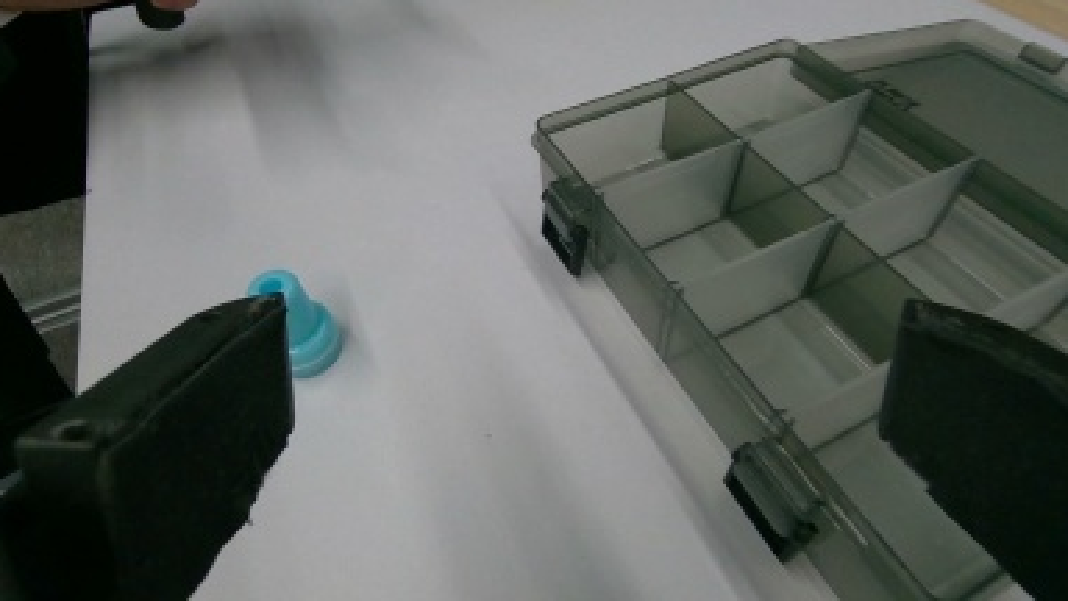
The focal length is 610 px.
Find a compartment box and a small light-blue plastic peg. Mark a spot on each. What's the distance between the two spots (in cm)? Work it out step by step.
Compartment box: pixel (958, 148), depth ≈ 21.8 cm
Small light-blue plastic peg: pixel (315, 332), depth ≈ 21.5 cm
Difference across the image ≈ 24.1 cm
Depth difference = 21.8 - 21.5 = 0.3 cm
Straight-line distance = √(difference across the image² + depth difference²) = √(24.1² + 0.3²) = 24.1 cm
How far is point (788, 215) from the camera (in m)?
0.219
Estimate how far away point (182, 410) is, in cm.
6.2
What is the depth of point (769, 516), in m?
0.159
